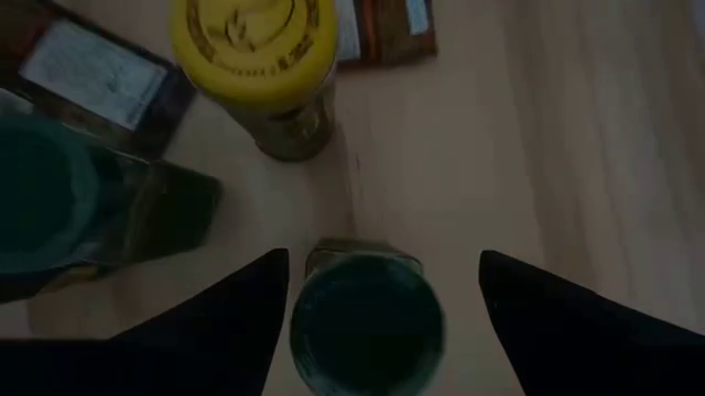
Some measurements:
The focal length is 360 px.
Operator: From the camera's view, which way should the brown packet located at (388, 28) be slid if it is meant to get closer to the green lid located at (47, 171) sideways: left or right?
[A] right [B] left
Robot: [B] left
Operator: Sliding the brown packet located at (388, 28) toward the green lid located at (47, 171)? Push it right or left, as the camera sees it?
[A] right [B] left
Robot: [B] left
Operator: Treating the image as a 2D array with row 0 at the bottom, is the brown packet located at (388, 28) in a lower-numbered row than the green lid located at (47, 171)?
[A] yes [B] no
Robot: [B] no
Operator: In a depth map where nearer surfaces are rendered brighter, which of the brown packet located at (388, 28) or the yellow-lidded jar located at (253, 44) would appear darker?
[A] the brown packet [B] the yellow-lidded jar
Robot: [A] the brown packet
